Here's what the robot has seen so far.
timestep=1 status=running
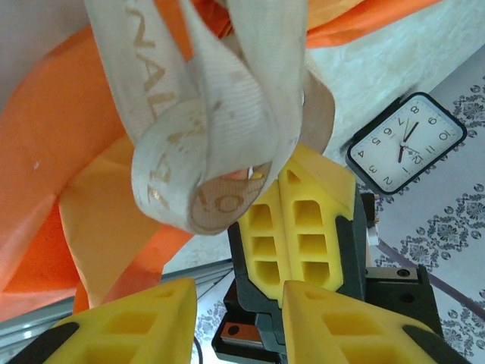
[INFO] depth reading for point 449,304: 51 cm
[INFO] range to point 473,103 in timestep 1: 53 cm
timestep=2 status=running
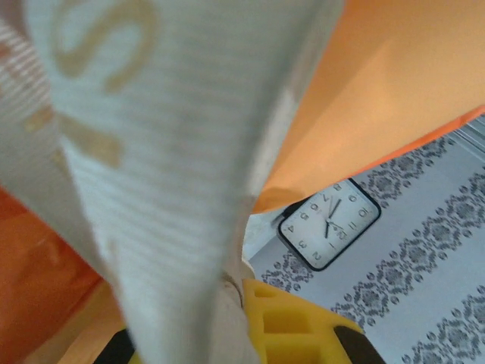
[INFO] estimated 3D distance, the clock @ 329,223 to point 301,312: 41 cm
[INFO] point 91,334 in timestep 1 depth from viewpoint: 6 cm
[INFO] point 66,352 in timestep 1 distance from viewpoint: 6 cm
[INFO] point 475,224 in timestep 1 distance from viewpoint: 51 cm
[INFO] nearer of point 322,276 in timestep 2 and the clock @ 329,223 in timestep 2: the clock @ 329,223 in timestep 2
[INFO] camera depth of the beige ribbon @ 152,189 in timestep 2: 5 cm
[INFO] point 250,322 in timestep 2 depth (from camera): 7 cm
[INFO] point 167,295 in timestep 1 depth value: 8 cm
